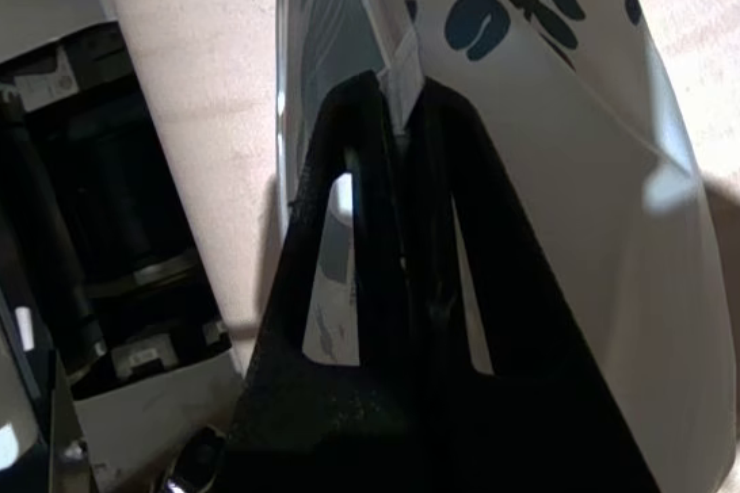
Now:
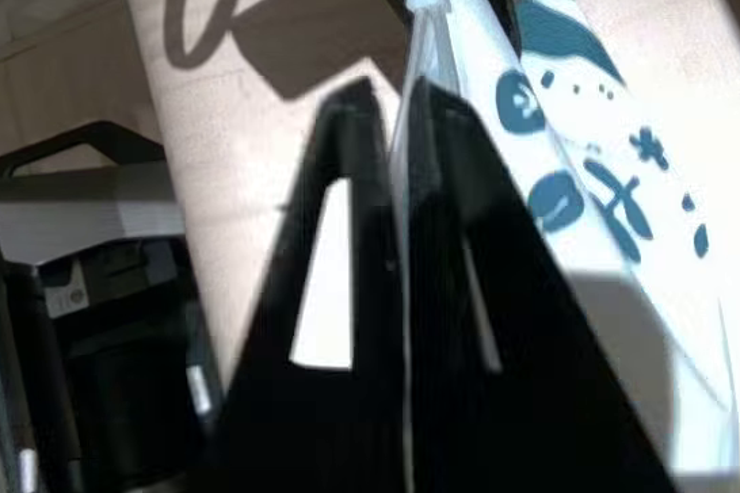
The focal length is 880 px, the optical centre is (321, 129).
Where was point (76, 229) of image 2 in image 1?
[54, 16]
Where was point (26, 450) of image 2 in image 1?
[20, 307]
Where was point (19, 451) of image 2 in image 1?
[13, 309]
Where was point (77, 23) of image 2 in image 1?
out of view
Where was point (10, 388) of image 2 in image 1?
out of view
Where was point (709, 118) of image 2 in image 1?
out of view
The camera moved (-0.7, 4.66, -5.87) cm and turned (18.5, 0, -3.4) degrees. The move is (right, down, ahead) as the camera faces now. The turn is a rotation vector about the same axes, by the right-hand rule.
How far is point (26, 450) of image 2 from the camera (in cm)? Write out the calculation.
Match in image 1: (20, 307)
Lens distortion: small
With the camera's turn undone = (20, 307) rotated by (-18.5, 0, 3.4) degrees = (-39, 614)
Disparity in y = 614 − 450 = 164 px
Pixels from centre = 614 − 129 = 485 px
Depth = (focal length × move down − pixels from centre × move ahead) ÷ disparity = (880 × 4.66 − 485 × (-5.87)) ÷ 164 = (4100.8 − (-2846.95)) ÷ 164 = 6947.75 ÷ 164 = 42.4 cm
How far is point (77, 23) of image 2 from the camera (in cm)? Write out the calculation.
Match in image 1: out of view, so can't triangulate
Depth by eye ≈ 128.9 cm
